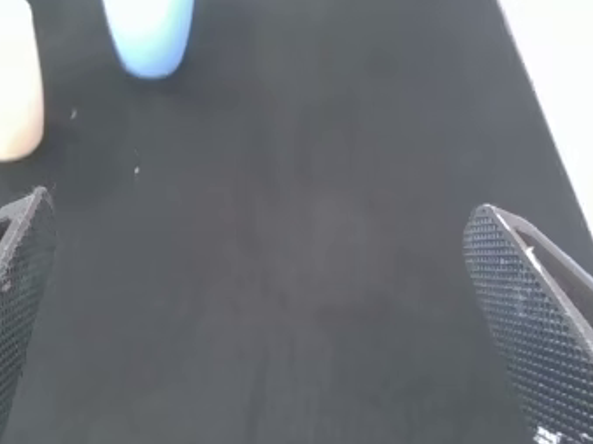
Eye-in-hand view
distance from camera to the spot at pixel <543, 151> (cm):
50
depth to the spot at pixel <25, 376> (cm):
31
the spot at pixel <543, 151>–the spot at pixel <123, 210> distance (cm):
34
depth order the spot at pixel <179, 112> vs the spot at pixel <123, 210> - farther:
spot at pixel <179, 112>
